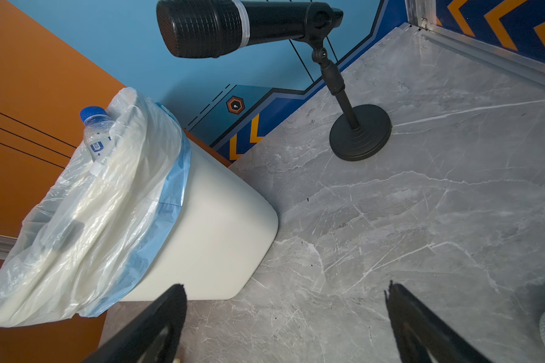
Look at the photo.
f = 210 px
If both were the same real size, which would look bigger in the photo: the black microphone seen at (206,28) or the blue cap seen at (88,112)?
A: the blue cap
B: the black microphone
B
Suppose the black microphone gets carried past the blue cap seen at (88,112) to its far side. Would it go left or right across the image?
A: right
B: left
B
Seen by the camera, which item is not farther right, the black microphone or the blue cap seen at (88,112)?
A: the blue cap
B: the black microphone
A
